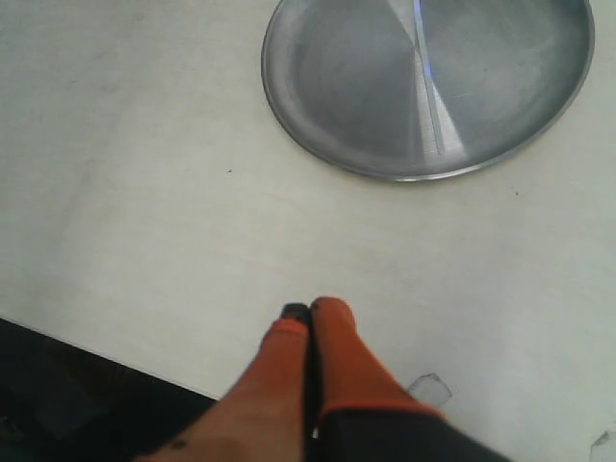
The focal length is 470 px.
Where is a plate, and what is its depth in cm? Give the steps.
Location: (289, 106)
Endpoints: (265, 91), (578, 91)
Span in the image = 578 − 265 = 313 px
Real span ≈ 24.6 cm
Depth = focal length × real span ÷ span in the image = 470 × 24.6 ÷ 313 = 36.9 cm
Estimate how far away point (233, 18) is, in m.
0.470
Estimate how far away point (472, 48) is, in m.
0.391
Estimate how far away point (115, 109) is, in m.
0.462
